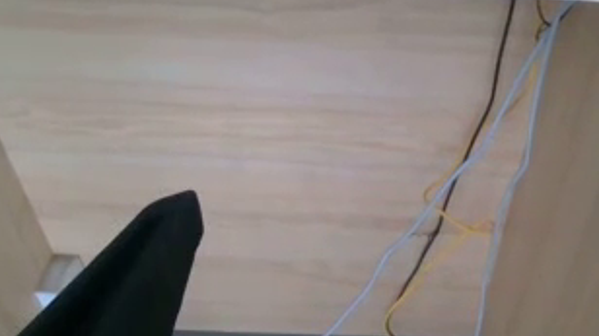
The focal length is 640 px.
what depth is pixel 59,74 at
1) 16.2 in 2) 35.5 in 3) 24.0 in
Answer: 2) 35.5 in
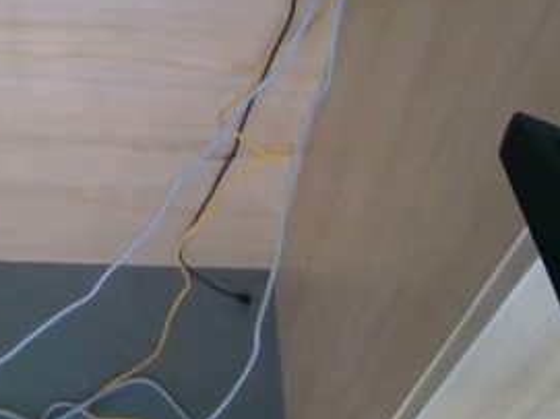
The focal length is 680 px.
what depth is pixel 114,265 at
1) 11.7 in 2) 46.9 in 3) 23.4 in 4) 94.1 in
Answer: 2) 46.9 in
